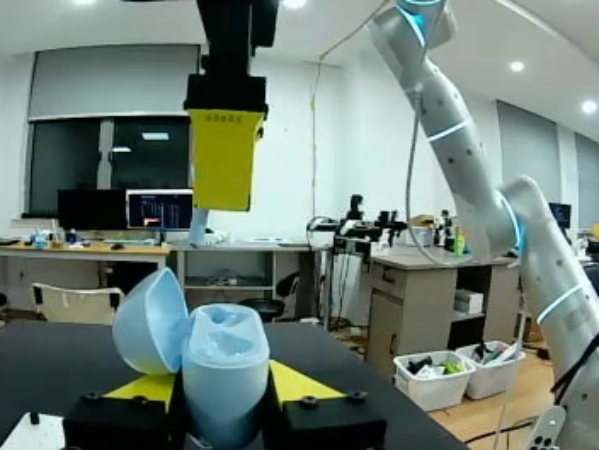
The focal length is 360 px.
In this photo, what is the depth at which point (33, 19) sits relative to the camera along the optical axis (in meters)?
1.805

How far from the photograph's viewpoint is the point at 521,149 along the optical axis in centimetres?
377.0

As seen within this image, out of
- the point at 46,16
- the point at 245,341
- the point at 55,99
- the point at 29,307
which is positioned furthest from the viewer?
the point at 55,99

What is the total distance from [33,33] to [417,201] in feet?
12.195

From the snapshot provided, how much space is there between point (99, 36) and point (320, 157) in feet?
7.299

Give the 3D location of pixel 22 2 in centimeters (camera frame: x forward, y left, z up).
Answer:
(155.2, 178.6, 158.7)

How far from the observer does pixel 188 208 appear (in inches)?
105.61

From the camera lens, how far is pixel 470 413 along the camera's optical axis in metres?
1.453

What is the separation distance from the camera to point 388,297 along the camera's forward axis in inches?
76.45

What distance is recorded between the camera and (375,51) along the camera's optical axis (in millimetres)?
2973

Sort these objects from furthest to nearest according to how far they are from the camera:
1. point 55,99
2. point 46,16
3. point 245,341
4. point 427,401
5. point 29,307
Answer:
point 55,99 > point 29,307 > point 46,16 > point 427,401 > point 245,341

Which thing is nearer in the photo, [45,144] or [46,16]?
[46,16]

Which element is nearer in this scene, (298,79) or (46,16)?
(46,16)

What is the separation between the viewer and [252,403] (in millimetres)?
101

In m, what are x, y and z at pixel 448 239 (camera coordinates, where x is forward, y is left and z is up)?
(2.775, -1.236, -0.113)

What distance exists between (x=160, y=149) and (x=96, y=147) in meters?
0.602

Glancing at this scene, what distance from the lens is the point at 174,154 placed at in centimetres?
296.2

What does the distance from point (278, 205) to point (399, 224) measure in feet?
3.949

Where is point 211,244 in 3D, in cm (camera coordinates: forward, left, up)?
(238.2, 59.3, -13.4)

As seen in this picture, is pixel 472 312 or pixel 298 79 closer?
pixel 472 312

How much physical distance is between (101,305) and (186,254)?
4.689 feet

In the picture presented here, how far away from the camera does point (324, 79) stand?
3192mm

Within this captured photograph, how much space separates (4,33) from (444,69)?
399.3 centimetres
